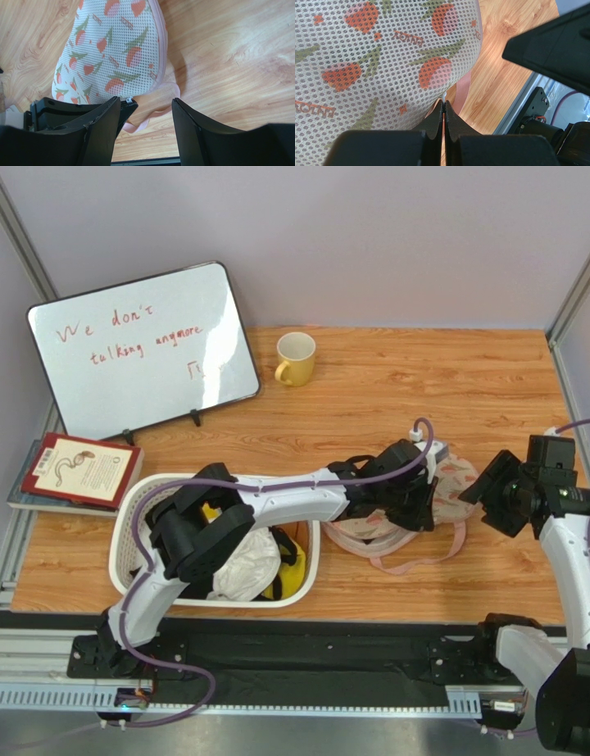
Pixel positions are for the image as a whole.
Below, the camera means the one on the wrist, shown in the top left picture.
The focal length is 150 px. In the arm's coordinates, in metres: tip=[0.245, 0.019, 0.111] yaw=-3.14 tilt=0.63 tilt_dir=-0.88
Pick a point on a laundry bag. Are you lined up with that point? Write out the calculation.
Laundry bag: at (111, 48)
Going straight down, the gripper lands at: (157, 86)
Gap right in the image ≈ -0.071 m
Gap up in the image ≈ 0.038 m
Image right, in the arm's axes = (cos(yaw), sin(yaw)) = (cos(-3.14), sin(-3.14)) = (-1.000, -0.002)
Image up, in the arm's axes = (-sin(yaw), cos(yaw)) = (0.002, -1.000)
Move = gap right × image right + gap up × image up = -0.071 × (-1.000, -0.002) + 0.038 × (0.002, -1.000) = (0.071, -0.038) m
New position = tip + move = (0.245, 0.019) + (0.071, -0.038) = (0.316, -0.019) m
Distance to move = √(0.071² + (-0.038)²) = 0.081 m
Lined up (within 0.02 m)? 0.081 ≥ 0.02, so no
